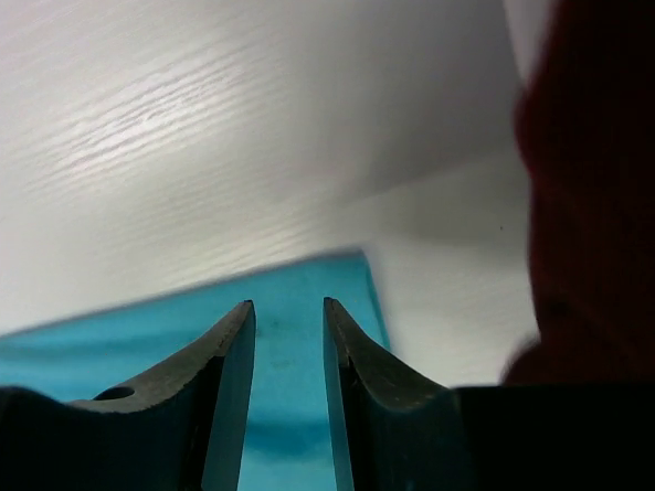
[request] To place the turquoise cloth seen at 70,360 at the maroon cloth seen at 584,121, would a person move it down or up in the picture?
[reply] up
[request] What horizontal direction, left or right, takes the turquoise cloth seen at 70,360 to the maroon cloth seen at 584,121 in this picture?
[reply] right
[request] quick depth q: does the turquoise cloth seen at 70,360 need to go farther from the cam or closer to the cam to get to the maroon cloth seen at 584,121?
[reply] closer
